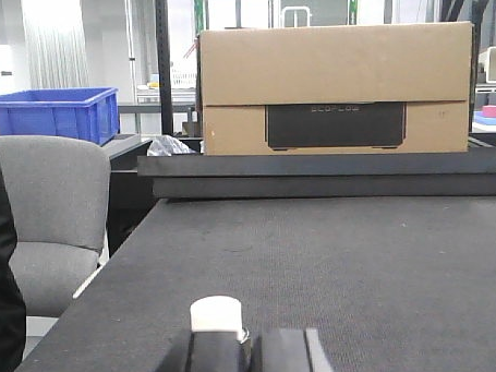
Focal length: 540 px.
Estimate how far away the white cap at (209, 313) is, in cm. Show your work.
True size ~ 3.4 cm
Opposite edges: (190, 310), (243, 320)
Size in pixels = sqrt((243 - 190)**2 + (320 - 310)**2) = 54 px
Depth = focal length * true size / size in pixels = 540 * 3.4 / 54 = 34.0 cm
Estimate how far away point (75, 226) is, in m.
1.193
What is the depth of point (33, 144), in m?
1.221
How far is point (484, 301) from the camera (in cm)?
54.1
